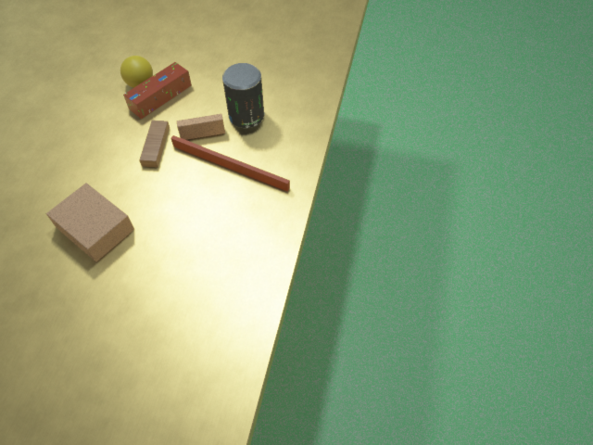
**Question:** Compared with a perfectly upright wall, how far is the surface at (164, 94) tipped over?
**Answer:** Roughly 0 degrees

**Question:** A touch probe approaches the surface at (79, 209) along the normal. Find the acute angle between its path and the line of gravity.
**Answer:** Roughly 0 degrees

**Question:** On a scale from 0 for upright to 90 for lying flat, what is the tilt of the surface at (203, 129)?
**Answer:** Roughly 0 degrees

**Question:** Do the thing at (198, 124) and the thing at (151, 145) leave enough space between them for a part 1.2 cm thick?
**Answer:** Yes

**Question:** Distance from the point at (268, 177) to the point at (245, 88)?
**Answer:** Roughly 17.1 cm

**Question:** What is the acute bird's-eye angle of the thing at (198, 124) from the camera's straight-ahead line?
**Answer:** Roughly 78 degrees

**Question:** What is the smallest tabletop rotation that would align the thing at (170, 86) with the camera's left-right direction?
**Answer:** Roughly 47 degrees

